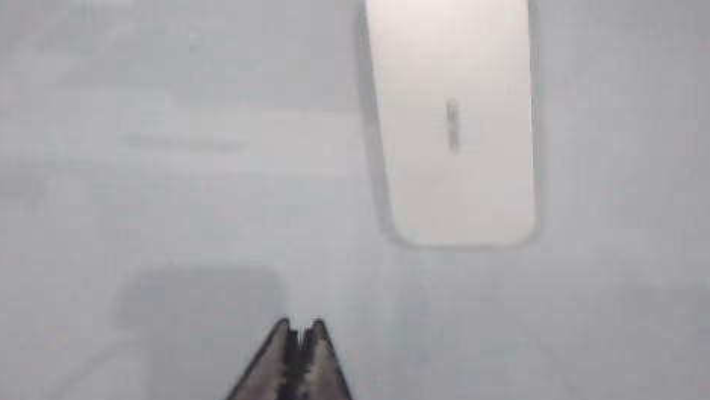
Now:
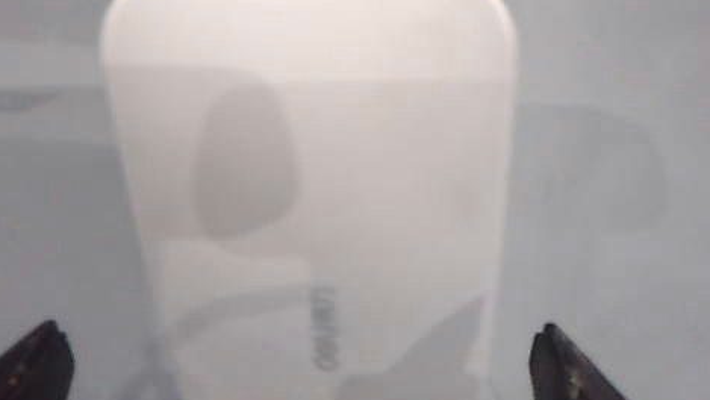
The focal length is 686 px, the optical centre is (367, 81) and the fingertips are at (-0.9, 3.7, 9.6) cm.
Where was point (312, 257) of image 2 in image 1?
[447, 84]
